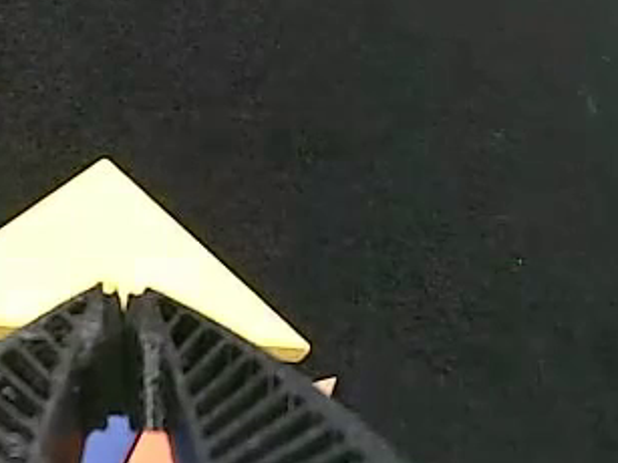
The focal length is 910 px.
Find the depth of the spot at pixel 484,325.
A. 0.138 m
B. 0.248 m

B. 0.248 m

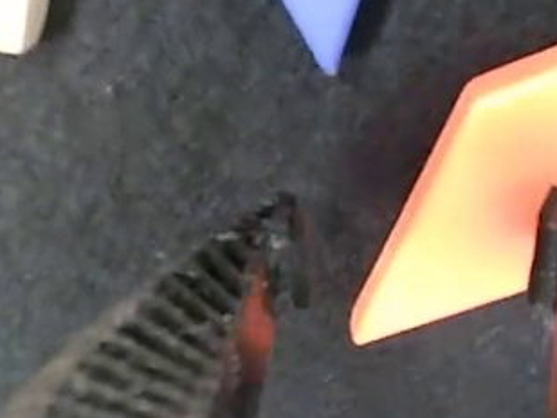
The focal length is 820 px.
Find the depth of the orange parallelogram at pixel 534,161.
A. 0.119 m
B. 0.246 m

A. 0.119 m

